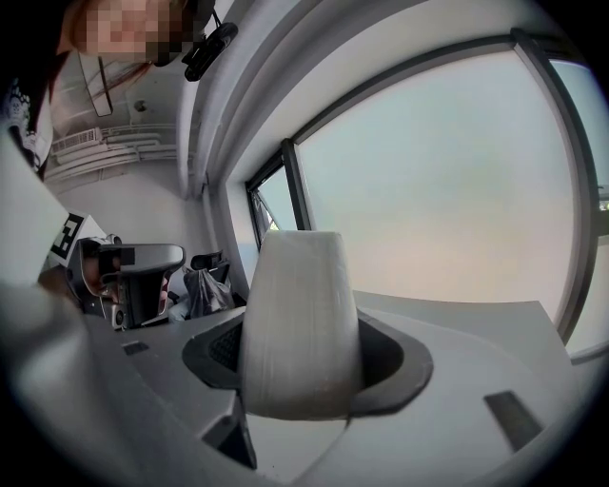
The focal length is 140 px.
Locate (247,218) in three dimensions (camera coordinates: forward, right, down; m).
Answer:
(1.707, -0.722, -0.280)

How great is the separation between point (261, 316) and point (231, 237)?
192.2 centimetres

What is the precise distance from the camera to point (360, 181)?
2.505 feet

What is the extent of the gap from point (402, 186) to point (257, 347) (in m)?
0.806

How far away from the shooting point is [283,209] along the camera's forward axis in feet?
5.154

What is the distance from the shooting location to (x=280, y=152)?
1116 millimetres

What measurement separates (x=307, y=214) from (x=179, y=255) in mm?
992

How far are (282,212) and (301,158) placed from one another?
695 mm

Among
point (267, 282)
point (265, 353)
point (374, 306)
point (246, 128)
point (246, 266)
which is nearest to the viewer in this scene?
point (265, 353)

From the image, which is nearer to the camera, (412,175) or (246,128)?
(412,175)

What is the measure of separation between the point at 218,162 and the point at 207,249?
153.0cm

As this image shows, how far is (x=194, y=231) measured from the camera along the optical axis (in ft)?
6.906

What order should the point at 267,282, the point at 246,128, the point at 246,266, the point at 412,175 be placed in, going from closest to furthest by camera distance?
the point at 267,282 < the point at 412,175 < the point at 246,128 < the point at 246,266

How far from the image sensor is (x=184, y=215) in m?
1.985

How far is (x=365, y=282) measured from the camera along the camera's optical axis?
89.9cm

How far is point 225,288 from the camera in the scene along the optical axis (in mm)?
1375

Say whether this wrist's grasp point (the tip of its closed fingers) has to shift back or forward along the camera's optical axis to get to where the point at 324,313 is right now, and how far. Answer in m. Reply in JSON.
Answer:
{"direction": "back", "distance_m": 0.034}

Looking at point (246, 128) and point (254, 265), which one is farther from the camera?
point (254, 265)

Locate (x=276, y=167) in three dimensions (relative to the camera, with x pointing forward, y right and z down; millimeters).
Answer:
(1201, -265, -658)

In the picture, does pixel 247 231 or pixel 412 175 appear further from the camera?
pixel 247 231

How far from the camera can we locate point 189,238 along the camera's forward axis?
204.6cm

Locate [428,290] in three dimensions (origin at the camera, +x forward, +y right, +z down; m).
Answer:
(0.603, 0.652, 0.265)

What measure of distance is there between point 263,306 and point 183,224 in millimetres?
2804

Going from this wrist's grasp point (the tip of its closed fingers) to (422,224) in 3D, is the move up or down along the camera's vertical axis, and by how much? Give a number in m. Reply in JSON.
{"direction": "up", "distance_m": 0.129}

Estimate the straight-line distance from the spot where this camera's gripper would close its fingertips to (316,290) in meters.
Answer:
0.038

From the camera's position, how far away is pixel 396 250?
0.707 meters

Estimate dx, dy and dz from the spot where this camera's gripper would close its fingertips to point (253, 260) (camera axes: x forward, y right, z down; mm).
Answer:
(1634, -651, 192)
